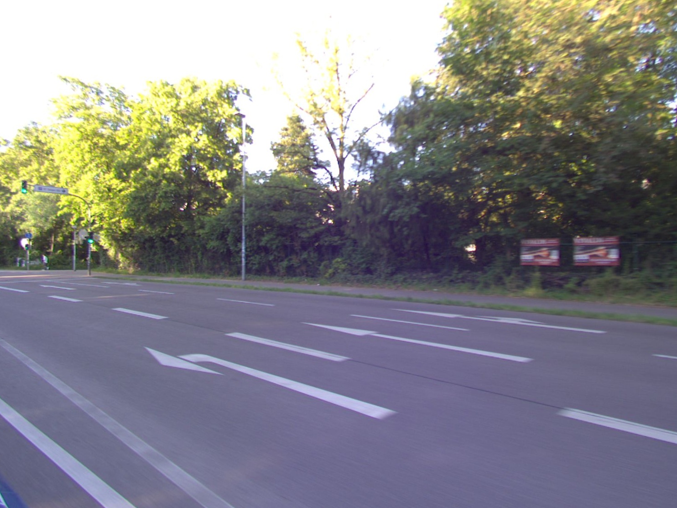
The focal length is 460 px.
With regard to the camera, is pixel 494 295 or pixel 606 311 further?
pixel 494 295

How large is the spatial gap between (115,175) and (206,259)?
12435 millimetres

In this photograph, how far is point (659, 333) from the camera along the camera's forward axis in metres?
7.50

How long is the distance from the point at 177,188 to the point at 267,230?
783 centimetres

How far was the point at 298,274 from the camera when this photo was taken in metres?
24.2

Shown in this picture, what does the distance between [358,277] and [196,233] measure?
47.7 ft

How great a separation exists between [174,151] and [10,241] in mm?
39442

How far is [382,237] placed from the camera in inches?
726

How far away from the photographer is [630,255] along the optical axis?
12.8 m

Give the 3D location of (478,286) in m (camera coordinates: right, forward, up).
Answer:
(4.91, 15.86, -1.10)

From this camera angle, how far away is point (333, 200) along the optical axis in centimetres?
2622

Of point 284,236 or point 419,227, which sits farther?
point 284,236

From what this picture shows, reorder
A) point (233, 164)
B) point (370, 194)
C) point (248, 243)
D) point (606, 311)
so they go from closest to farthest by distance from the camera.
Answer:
point (606, 311) < point (370, 194) < point (248, 243) < point (233, 164)

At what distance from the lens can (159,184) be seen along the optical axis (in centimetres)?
2861

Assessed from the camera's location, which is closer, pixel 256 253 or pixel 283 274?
pixel 283 274

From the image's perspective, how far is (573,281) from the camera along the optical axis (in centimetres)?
1361

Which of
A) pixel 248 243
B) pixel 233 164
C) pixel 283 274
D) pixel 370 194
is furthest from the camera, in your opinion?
pixel 233 164

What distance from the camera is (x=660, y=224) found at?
12143 millimetres

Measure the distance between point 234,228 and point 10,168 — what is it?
4519cm

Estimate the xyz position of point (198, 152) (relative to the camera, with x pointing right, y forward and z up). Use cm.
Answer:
(-914, 2979, 643)

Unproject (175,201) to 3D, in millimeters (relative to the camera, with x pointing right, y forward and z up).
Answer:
(-10596, 29852, 3313)

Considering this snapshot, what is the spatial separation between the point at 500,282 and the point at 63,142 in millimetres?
35306

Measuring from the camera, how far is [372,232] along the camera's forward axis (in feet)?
61.3
